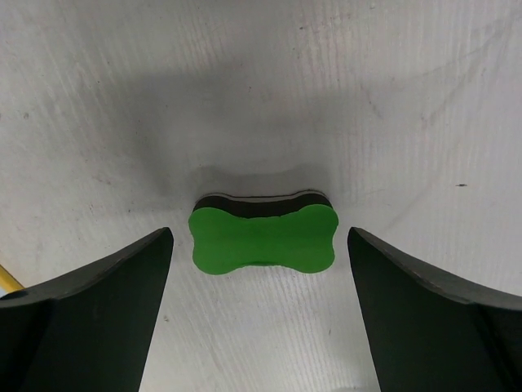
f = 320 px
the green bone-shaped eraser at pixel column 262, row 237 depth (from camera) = 15.2 cm
